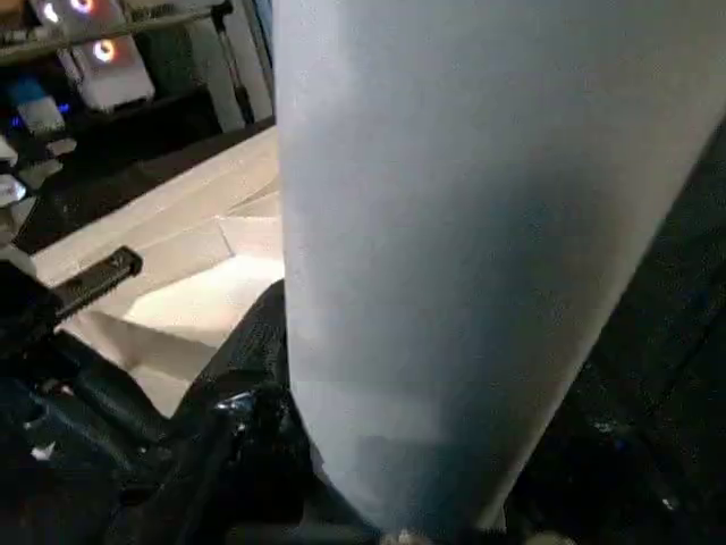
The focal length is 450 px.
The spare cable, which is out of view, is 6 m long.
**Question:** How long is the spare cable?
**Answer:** 6 m

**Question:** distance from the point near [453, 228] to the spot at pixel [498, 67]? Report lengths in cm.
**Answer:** Going straight from the point near [453, 228] to the spot at pixel [498, 67] covers 1.5 cm.

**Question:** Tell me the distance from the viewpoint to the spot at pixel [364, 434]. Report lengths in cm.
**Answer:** The camera is separated from the spot at pixel [364, 434] by 6.5 cm.

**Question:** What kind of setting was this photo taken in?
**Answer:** It looks like a dim indoor space with glowing electronic equipment in the background.

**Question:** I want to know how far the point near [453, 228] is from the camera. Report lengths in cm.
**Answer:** Seen from the camera, the point near [453, 228] lies at a depth of 4.5 cm.

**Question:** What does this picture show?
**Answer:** A large, smooth pale grey object fills much of a close-up view, with black mechanical parts at the lower left and a light-coloured, box-like structure behind them.

